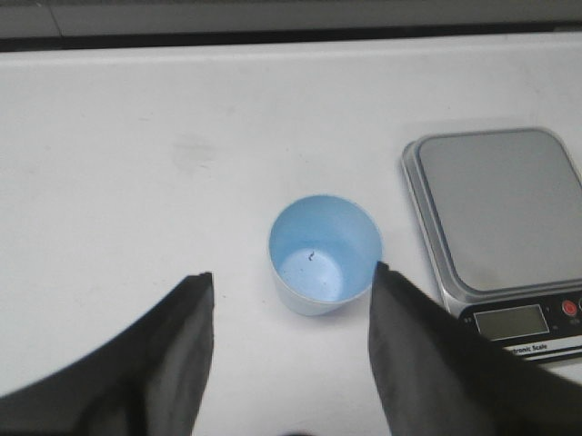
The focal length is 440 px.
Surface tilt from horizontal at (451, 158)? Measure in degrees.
2°
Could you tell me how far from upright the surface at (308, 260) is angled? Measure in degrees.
85°
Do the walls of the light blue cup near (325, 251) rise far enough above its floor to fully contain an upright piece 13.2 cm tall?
no
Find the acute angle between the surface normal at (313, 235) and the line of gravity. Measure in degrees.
85°
